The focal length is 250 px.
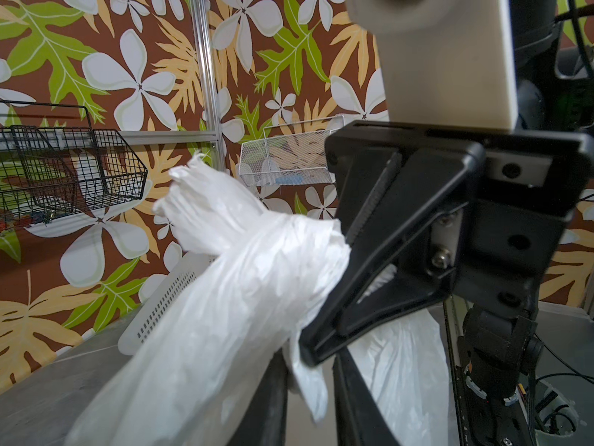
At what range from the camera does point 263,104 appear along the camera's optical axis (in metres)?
0.75

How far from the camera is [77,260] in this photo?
560mm

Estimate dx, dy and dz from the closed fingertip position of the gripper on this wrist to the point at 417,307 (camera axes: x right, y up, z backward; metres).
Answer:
(0.044, 0.017, -0.004)

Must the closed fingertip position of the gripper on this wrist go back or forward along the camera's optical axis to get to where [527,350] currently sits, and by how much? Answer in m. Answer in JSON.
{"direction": "forward", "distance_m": 0.229}

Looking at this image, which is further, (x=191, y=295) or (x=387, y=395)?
(x=387, y=395)

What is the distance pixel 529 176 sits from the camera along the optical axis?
0.08m

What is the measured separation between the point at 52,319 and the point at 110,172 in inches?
12.00

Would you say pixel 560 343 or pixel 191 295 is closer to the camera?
pixel 191 295

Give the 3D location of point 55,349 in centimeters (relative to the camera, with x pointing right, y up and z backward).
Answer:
(-49.5, -24.3, -54.1)

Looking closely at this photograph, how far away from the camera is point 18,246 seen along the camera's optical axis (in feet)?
1.58

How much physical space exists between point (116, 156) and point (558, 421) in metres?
0.93

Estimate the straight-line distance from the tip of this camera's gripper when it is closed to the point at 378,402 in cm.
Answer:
3.3

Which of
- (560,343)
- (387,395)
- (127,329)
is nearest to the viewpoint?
(387,395)

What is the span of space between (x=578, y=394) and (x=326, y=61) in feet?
2.57

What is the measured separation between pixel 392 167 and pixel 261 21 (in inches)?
30.68

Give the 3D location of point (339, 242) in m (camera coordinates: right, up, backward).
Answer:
(0.014, -0.006, -0.082)

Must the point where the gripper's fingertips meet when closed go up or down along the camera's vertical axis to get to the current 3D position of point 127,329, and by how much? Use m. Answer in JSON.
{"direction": "down", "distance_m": 0.111}

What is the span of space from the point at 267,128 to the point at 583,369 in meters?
0.86

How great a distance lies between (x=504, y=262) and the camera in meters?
0.10

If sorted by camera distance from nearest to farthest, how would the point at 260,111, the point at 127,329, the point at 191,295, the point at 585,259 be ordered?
the point at 191,295 → the point at 127,329 → the point at 585,259 → the point at 260,111

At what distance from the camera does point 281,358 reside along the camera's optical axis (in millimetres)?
85

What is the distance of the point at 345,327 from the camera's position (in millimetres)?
81

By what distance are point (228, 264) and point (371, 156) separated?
69 millimetres

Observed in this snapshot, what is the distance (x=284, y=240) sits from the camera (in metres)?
0.08

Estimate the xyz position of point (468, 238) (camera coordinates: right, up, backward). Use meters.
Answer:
(0.073, -0.006, -0.102)

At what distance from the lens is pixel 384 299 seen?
0.10 m

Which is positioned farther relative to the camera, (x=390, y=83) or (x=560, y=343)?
(x=560, y=343)
